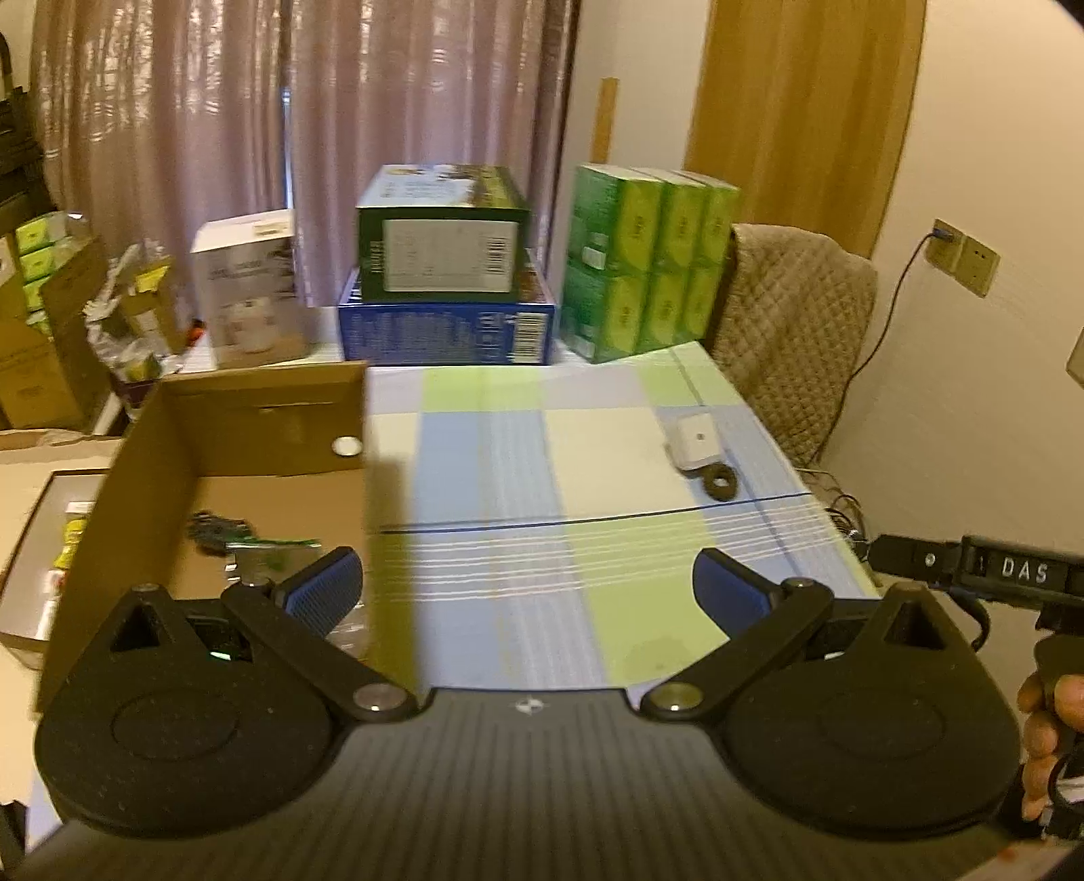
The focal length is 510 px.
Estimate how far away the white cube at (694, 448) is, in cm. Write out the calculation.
Actual size: about 6.3 cm
Opposite edges: (684, 415), (701, 468)
Size in the image = sqrt((701 - 684)^2 + (468 - 415)^2) = 56 px
Depth = focal length * actual size / size in the image = 510 * 6.3 / 56 = 57.4 cm
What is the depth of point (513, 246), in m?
0.57
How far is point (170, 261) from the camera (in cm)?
94.9
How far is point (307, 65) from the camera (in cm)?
107.6
